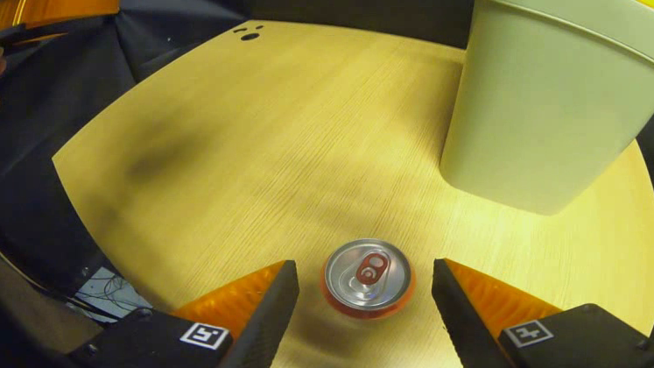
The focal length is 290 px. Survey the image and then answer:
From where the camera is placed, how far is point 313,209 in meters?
0.30

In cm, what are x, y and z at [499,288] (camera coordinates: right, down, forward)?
(7.6, 5.8, 10.5)

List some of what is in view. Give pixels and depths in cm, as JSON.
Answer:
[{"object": "wood-grain tabletop", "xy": [256, 123], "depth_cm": 40.5}]

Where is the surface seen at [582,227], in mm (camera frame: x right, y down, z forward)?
(292, 72, 227)

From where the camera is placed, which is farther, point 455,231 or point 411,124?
point 411,124

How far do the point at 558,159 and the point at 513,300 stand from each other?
0.18 m

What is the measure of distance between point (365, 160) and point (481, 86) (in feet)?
0.58

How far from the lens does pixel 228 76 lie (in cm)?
51.3

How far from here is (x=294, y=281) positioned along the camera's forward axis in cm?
14.9

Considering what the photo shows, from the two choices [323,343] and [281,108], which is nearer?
[323,343]

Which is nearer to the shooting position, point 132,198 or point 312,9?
point 132,198

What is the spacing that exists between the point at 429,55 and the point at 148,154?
1.882 feet

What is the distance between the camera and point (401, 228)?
0.896ft

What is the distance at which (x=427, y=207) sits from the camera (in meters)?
0.28

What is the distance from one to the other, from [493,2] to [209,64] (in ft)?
2.02

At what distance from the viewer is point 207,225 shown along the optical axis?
30.0cm

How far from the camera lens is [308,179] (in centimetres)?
32.8

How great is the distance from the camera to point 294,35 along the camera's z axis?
61.8 cm
